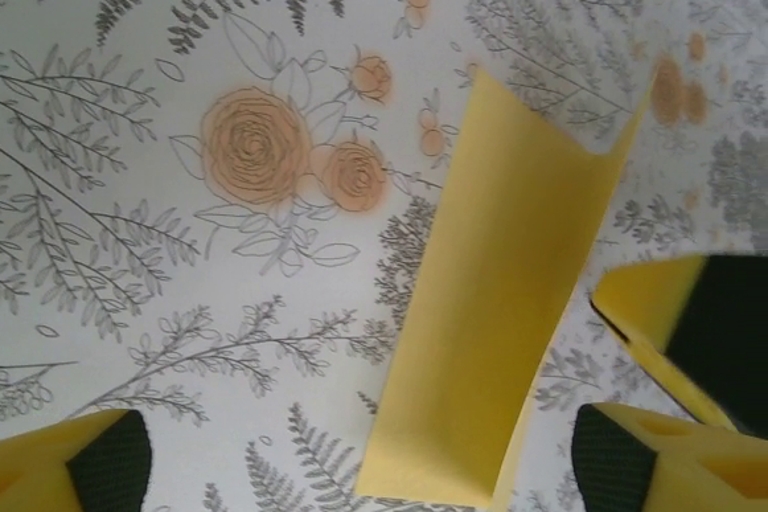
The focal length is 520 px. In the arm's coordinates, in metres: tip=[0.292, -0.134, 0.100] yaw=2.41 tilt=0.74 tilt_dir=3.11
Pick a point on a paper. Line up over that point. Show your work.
Paper: pixel (525, 196)
Going straight down, the gripper lands at: (201, 349)
Error right in the image: about 0.162 m
Error up in the image: about 0.054 m
Image right, in the arm's axes = (cos(yaw), sin(yaw)) = (cos(2.41), sin(2.41)) = (-0.744, 0.668)
Image up, in the arm's axes = (-sin(yaw), cos(yaw)) = (-0.668, -0.744)
Move = error right * image right + error up * image up = 0.162 * (-0.744, 0.668) + 0.054 * (-0.668, -0.744) = (-0.157, 0.068) m
Goal = tip + move = (0.292, -0.134) + (-0.157, 0.068) = (0.135, -0.066) m
Distance to move = sqrt((-0.157)^2 + 0.068^2) = 0.171 m
Lined up already (within 0.02 m)? 0.171 >= 0.02, so no
